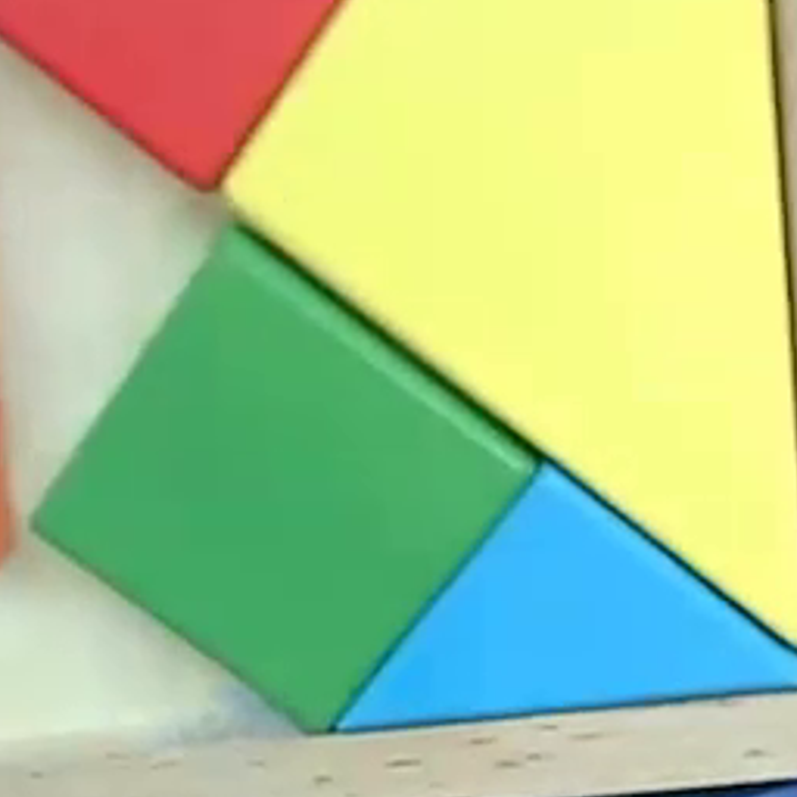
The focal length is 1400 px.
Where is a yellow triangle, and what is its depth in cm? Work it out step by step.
Position in the image: (521, 150)
Opposite edges: (311, 268), (784, 237)
Size in pixels = sqrt((784 - 311)^2 + (268 - 237)^2) = 474 px
Real size: about 4.3 cm
Distance = focal length * real size / size in pixels = 1400 * 4.3 / 474 = 12.7 cm
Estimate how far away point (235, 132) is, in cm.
12.5
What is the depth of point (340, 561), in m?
0.137
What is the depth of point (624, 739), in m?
0.143
